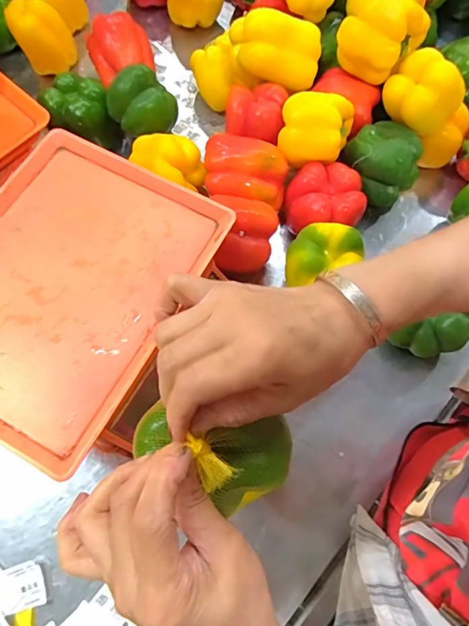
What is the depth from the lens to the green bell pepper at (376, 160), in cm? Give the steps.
Opposite edges: (419, 137), (364, 193)
Physical size parallel to the image plane ≈ 10.2 cm
Size in the image = √((419 - 364)² + (193 - 137)²) = 78 px
Focal length ≈ 430 px
Distance from the camera = focal length · physical size / size in the image = 430 · 10.2 / 78 = 56.2 cm
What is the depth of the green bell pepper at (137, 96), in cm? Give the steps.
Opposite edges: (135, 64), (135, 138)
Physical size parallel to the image plane ≈ 10.0 cm
Size in the image = 138 - 64 = 74 px
Distance from the camera = focal length · physical size / size in the image = 430 · 10.0 / 74 = 58.1 cm
